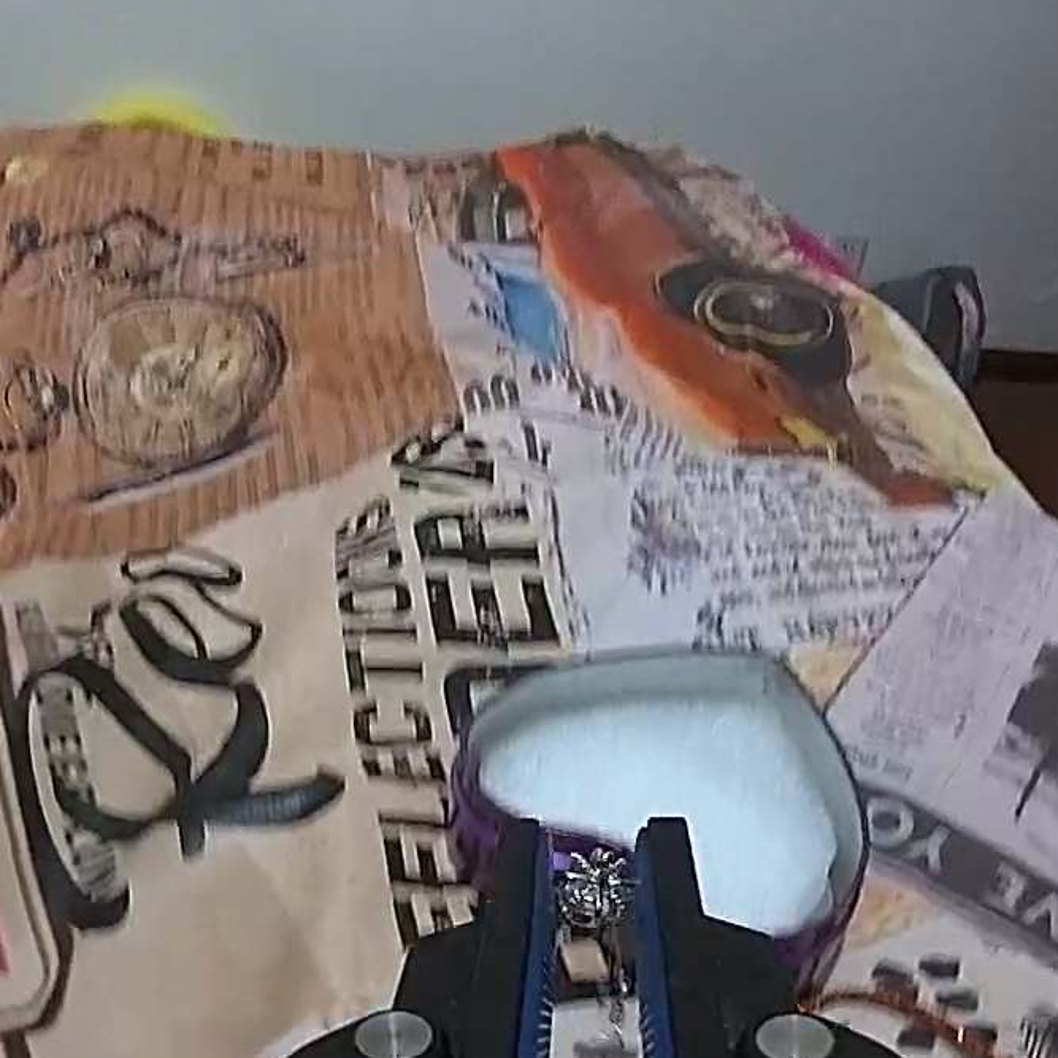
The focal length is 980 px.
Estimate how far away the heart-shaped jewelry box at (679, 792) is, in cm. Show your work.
Actual span: about 9.8 cm
Endpoints: (469, 730), (866, 847)
Apparent span = sqrt((866 - 469)^2 + (847 - 730)^2) = 414 px
Depth = focal length * actual span / apparent span = 980 * 9.8 / 414 = 23.2 cm
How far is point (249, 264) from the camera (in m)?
0.567
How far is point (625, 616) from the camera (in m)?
0.321
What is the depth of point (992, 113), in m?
1.576
